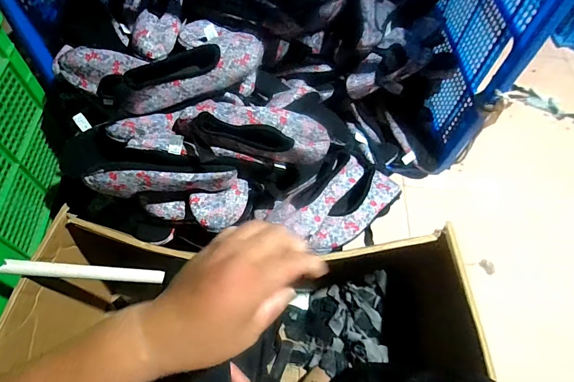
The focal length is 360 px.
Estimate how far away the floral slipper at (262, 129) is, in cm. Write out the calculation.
Edges: (175, 122), (331, 143)
Real span across the view ≈ 26.8 cm
Span in the image = √((331 - 175)² + (143 - 122)²) = 157 px
Depth = focal length × real span / span in the image = 360 × 26.8 / 157 = 61.5 cm
